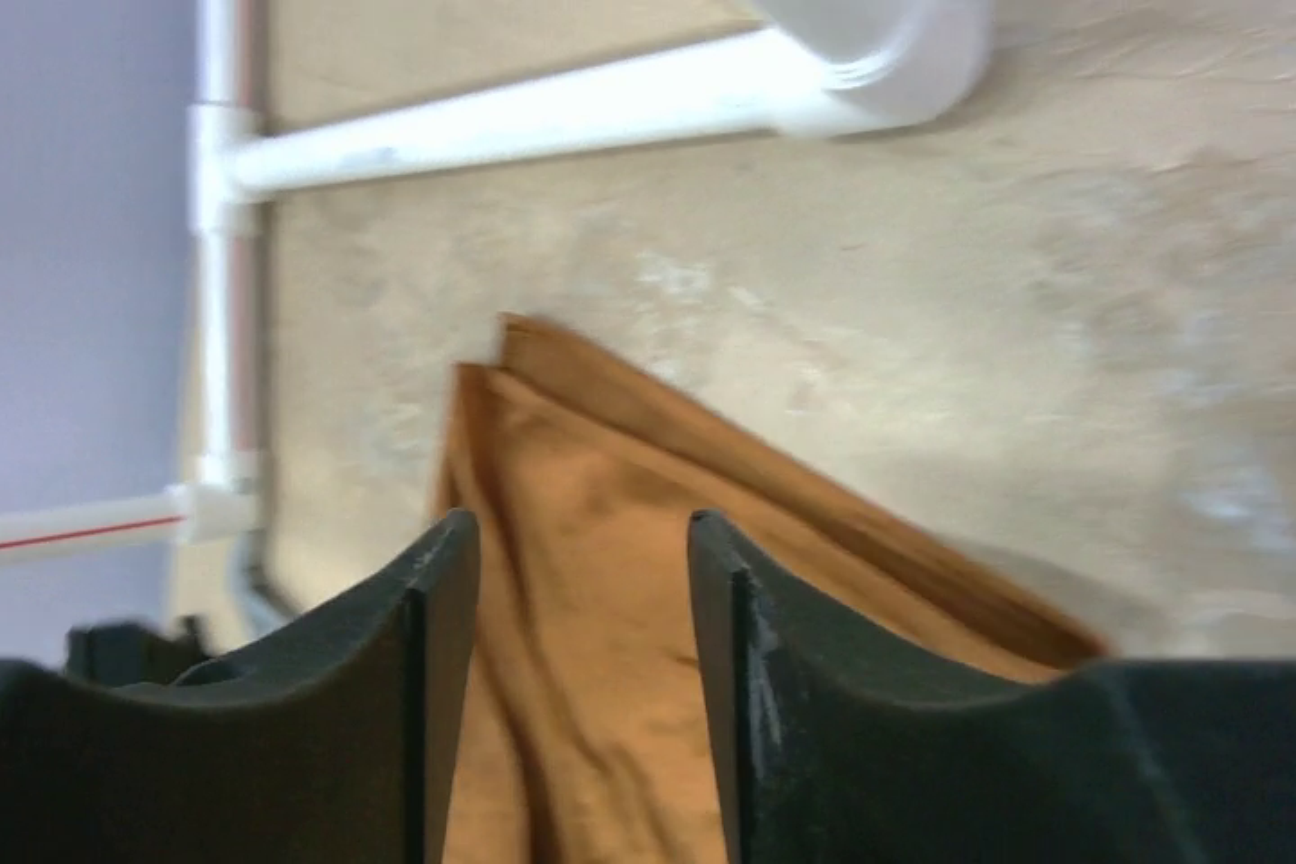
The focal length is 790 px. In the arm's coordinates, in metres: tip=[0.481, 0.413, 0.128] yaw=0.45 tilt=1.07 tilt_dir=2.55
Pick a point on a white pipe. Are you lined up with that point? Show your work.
White pipe: pixel (859, 67)
Spot straight below the gripper: (832, 486)
Offset right in the image ≈ 0.031 m
Offset up in the image ≈ 0.094 m
Image right, in the arm's axes = (cos(yaw), sin(yaw)) = (cos(0.45), sin(0.45)) = (0.900, 0.435)
Image up, in the arm's axes = (-sin(yaw), cos(yaw)) = (-0.435, 0.900)
Move = offset right × image right + offset up × image up = 0.031 × (0.900, 0.435) + 0.094 × (-0.435, 0.900) = (-0.013, 0.098) m
New position = tip + move = (0.481, 0.413) + (-0.013, 0.098) = (0.468, 0.511) m
Length of the move = √((-0.013)² + 0.098²) = 0.099 m
Lined up (within 0.02 m)? 0.099 ≥ 0.02, so no
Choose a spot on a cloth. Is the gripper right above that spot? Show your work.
Cloth: pixel (589, 458)
Spot straight below the gripper: (832, 486)
Offset right in the image ≈ -0.093 m
Offset up in the image ≈ 0.005 m
Image right, in the arm's axes = (cos(yaw), sin(yaw)) = (cos(0.45), sin(0.45)) = (0.900, 0.435)
Image up, in the arm's axes = (-sin(yaw), cos(yaw)) = (-0.435, 0.900)
Move = offset right × image right + offset up × image up = -0.093 × (0.900, 0.435) + 0.005 × (-0.435, 0.900) = (-0.086, -0.036) m
New position = tip + move = (0.481, 0.413) + (-0.086, -0.036) = (0.395, 0.377) m
Length of the move = √((-0.086)² + (-0.036)²) = 0.093 m
Lined up (within 0.02 m)? 0.093 ≥ 0.02, so no
